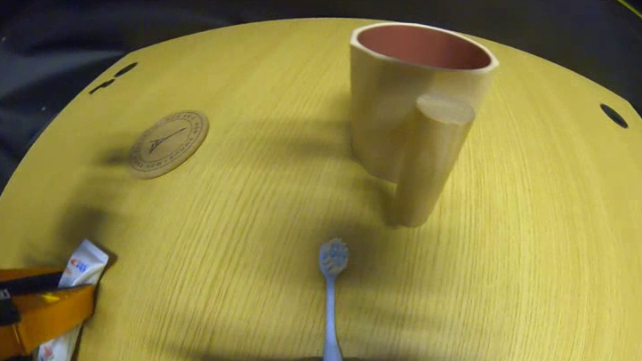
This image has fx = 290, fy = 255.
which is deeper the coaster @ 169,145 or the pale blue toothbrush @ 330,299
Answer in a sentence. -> Between the coaster @ 169,145 and the pale blue toothbrush @ 330,299, the one lying at greater depth is the coaster.
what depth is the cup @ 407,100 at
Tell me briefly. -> The depth of the cup @ 407,100 is 12.7 centimetres.
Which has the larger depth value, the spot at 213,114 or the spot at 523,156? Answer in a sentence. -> When the spot at 213,114 and the spot at 523,156 are compared by camera distance, the farther is the spot at 213,114.
